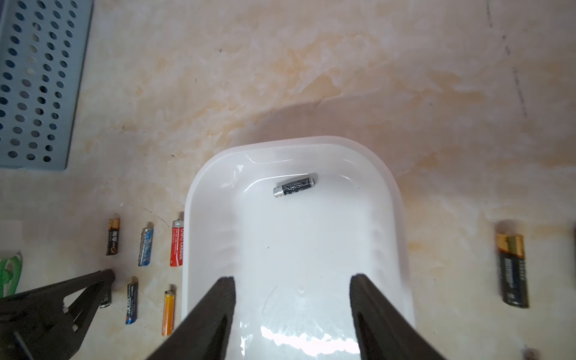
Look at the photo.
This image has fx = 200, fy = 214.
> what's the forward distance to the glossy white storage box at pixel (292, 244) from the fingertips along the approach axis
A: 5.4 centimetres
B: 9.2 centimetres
B
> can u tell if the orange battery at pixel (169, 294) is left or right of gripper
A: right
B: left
B
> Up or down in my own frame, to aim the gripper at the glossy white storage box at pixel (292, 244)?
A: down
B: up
A
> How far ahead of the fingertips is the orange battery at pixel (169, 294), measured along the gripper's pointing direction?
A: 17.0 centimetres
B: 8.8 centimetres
B
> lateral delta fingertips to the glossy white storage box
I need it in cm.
0.2 centimetres to the right
